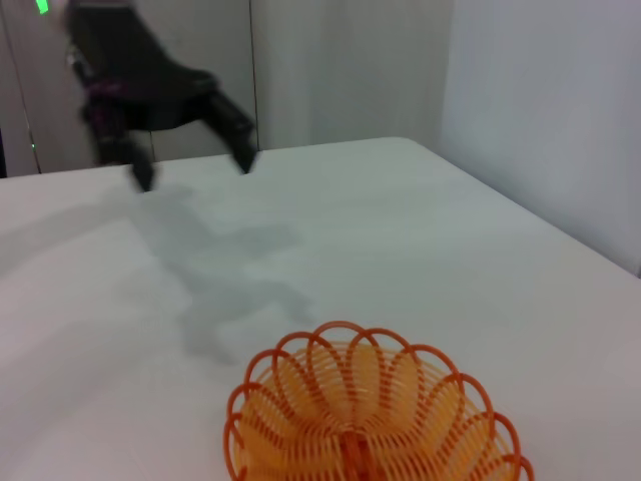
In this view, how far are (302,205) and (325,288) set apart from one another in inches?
7.01

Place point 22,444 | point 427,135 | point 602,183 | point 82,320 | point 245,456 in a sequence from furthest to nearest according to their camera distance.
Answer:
point 427,135, point 602,183, point 82,320, point 22,444, point 245,456

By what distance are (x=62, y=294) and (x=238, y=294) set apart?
0.147 m

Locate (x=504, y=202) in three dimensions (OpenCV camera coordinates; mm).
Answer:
(208, -46, 717)

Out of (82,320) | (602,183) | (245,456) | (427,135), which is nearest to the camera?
(245,456)

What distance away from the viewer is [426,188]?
0.751 m

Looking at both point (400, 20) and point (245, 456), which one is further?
point (400, 20)

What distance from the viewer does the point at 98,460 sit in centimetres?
35.9

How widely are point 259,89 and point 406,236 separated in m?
1.566

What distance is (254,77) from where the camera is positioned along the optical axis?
6.869ft

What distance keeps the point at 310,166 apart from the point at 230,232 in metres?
0.216

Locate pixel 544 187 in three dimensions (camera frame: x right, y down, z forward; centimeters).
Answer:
(25.0, -6.3, 70.3)

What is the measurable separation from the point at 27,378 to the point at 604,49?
0.581 m

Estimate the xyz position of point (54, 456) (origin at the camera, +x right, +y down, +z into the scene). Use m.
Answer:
(-0.161, 0.127, 0.362)

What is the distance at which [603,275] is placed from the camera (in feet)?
1.878

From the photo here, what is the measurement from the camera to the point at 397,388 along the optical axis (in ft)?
1.166

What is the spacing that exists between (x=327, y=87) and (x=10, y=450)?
118.8 centimetres

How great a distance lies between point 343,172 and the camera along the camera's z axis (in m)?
0.792

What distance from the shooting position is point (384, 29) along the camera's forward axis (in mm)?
1108

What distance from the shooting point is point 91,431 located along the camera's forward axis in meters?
0.380

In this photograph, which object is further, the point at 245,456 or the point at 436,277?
the point at 436,277

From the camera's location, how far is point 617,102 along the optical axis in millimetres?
591

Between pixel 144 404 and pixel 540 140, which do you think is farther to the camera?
pixel 540 140
